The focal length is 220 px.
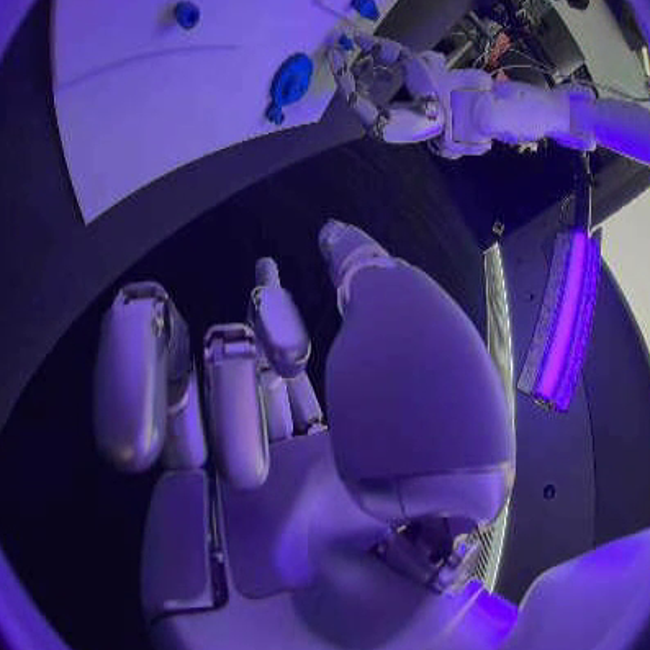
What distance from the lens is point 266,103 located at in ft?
0.683

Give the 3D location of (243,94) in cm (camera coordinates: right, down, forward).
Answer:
(-8.8, -19.2, 16.9)

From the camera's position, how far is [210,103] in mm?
147

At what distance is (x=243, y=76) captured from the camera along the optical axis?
5.83 inches

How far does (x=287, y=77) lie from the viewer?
0.601ft

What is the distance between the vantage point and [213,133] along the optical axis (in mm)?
182

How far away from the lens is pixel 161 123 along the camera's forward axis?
11.9 cm

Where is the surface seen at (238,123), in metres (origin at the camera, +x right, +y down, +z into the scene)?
(-0.103, -0.186, 0.200)

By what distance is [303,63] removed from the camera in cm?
17.9

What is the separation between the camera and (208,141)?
0.609ft

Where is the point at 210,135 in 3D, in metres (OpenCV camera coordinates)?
(-0.125, -0.160, 0.180)

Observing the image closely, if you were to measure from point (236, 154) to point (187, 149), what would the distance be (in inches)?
3.92

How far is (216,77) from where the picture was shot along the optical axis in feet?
0.420

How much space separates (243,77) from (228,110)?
3.3cm
